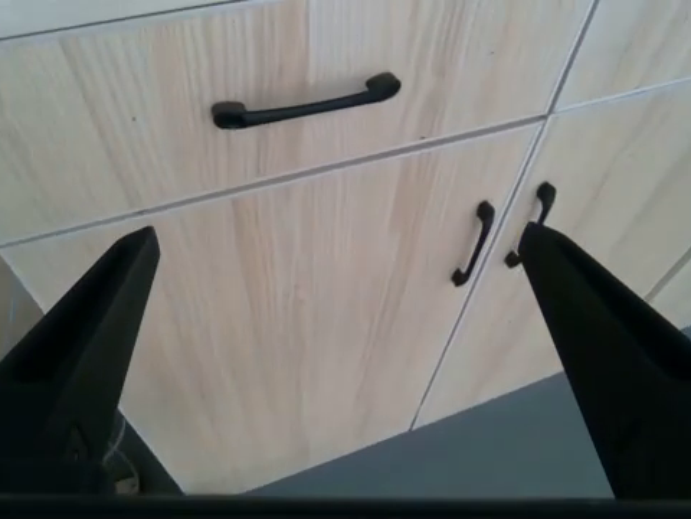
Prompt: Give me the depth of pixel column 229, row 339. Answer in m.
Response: 0.489 m.

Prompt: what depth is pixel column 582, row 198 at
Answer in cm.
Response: 56.6 cm.

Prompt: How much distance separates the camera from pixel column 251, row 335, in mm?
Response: 498 mm.

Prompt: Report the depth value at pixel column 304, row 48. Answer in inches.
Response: 11.7 in.

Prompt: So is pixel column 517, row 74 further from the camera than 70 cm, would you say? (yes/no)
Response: No.

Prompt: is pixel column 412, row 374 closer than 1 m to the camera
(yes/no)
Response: Yes.

